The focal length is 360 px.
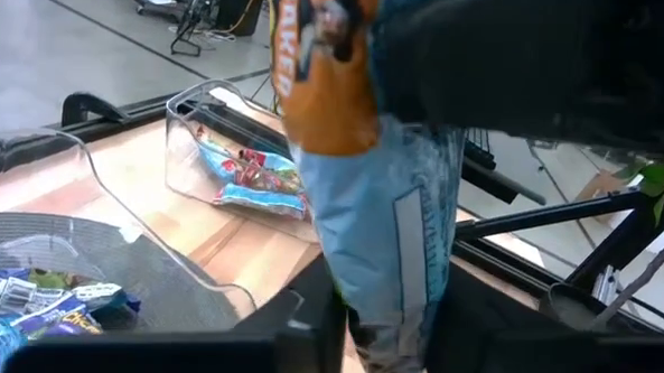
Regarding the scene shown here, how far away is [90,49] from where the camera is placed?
8.682 ft

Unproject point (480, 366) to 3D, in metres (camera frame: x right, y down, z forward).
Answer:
(0.025, 0.030, 0.059)

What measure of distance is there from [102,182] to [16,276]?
179 mm

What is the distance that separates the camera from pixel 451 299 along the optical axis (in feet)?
0.231

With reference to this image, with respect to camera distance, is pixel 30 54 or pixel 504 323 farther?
pixel 30 54

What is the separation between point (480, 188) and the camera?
2.918 feet

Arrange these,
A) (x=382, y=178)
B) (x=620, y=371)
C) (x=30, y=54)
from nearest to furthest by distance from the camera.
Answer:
(x=620, y=371) < (x=382, y=178) < (x=30, y=54)

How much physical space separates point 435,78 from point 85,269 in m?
0.373

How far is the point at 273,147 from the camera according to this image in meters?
0.640

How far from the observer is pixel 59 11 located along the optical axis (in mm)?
3024

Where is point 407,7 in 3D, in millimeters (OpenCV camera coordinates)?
(9, -21, 43)

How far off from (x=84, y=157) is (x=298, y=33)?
0.512 meters

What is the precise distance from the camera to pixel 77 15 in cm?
309.7

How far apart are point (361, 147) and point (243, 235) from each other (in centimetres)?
41.9

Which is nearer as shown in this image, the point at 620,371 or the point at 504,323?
the point at 620,371

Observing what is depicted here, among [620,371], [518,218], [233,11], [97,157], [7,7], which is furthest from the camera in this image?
[233,11]

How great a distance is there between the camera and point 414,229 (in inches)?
2.40

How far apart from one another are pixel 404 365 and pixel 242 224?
408 mm

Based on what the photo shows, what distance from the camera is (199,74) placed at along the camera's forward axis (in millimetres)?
3002

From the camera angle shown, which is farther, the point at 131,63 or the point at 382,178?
the point at 131,63

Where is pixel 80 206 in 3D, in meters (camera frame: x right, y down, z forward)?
(-0.268, 0.022, 0.392)

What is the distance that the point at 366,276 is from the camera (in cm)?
6.6

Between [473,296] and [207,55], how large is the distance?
3.750m
